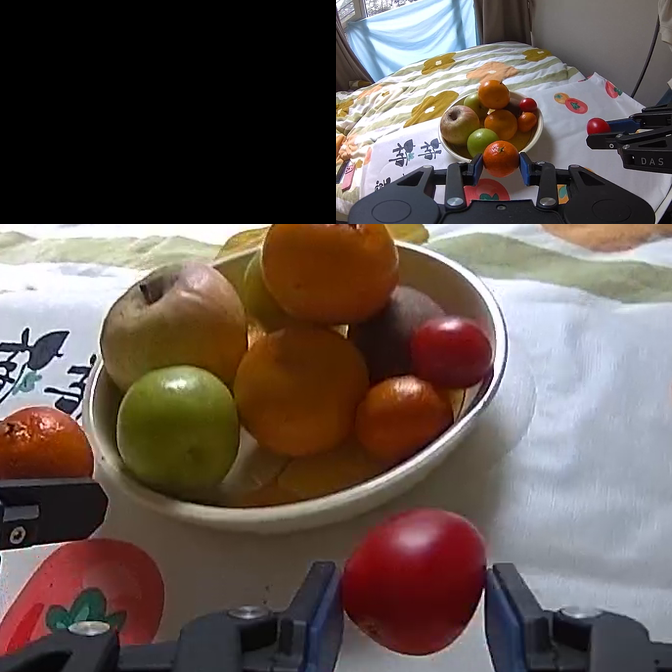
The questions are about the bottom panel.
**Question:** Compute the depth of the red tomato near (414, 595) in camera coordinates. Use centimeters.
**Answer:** 14 cm

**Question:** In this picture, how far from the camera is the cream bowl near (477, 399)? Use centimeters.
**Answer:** 30 cm

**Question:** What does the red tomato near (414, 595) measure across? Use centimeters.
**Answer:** 3 cm

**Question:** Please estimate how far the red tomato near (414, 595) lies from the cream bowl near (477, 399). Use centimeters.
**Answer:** 16 cm

